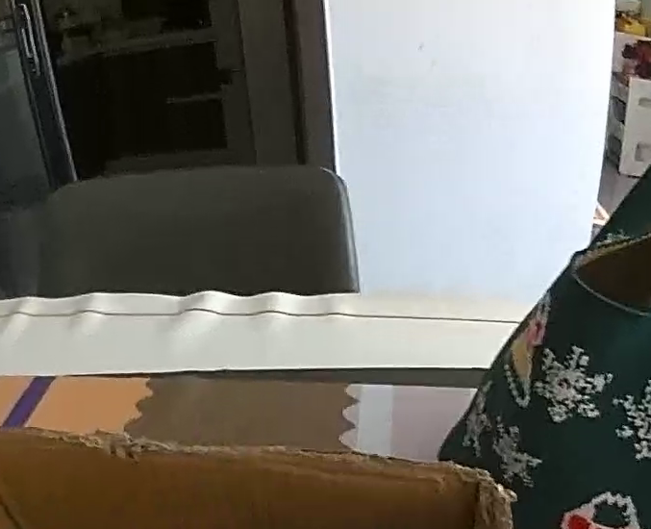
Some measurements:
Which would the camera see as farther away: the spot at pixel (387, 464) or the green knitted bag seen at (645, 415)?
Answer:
The green knitted bag seen at (645, 415).
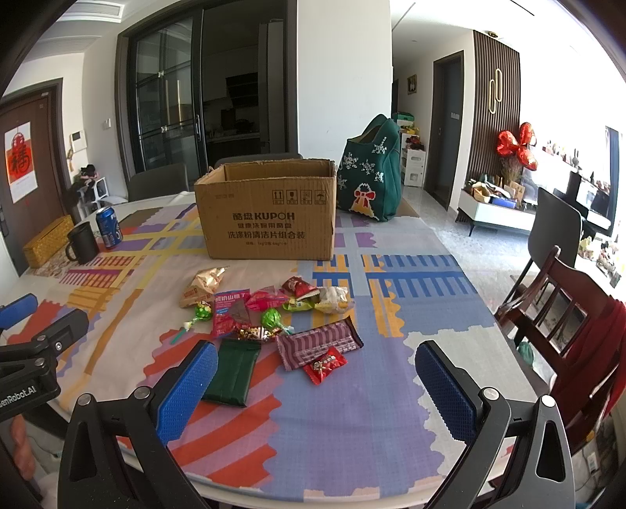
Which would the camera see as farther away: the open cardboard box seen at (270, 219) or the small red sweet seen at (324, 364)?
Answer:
The open cardboard box.
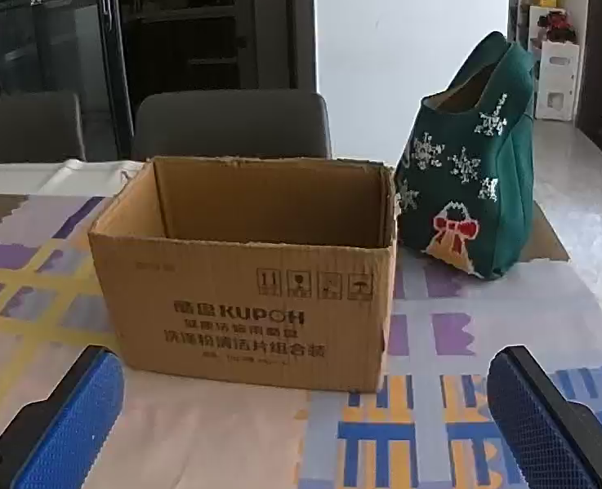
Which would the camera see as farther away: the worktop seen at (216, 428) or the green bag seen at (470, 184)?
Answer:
The green bag.
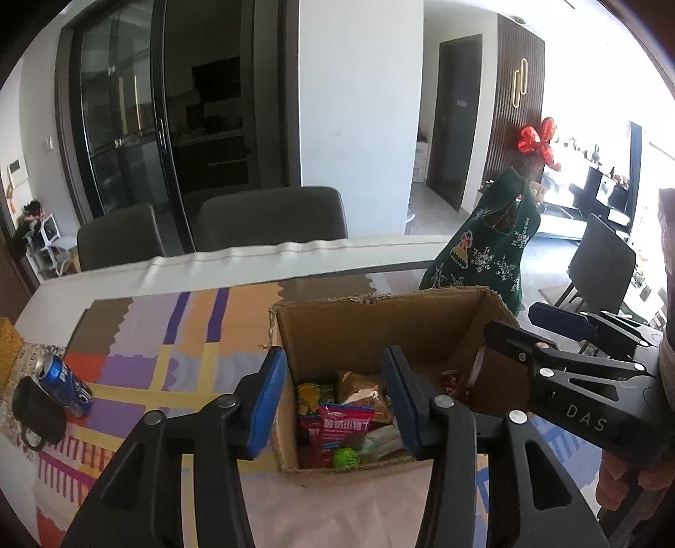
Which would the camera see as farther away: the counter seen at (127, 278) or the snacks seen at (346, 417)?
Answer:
The counter.
